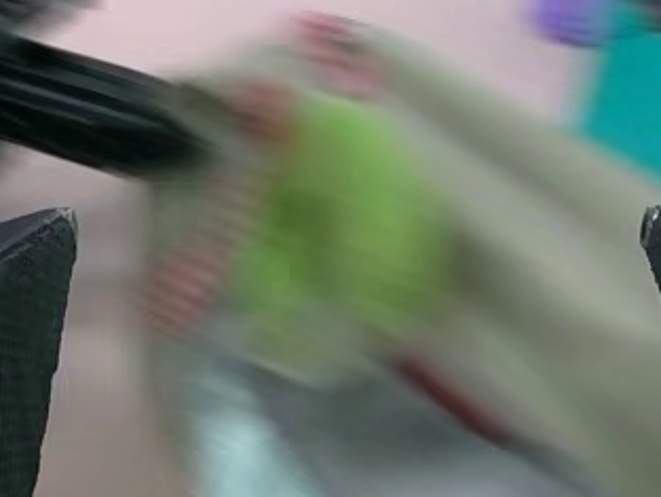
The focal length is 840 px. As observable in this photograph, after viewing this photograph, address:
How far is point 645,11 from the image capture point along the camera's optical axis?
40.3 cm

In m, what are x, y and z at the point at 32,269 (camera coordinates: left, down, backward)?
(0.031, 0.002, -0.087)

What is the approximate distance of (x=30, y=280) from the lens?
0.09 meters

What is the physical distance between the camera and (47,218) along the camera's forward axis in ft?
0.31

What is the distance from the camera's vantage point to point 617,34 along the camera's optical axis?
0.41 meters

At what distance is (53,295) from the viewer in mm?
97

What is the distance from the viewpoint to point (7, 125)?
0.25 meters

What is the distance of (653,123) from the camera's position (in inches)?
16.97

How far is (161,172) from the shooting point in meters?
0.24

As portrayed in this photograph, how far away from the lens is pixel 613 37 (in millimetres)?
415
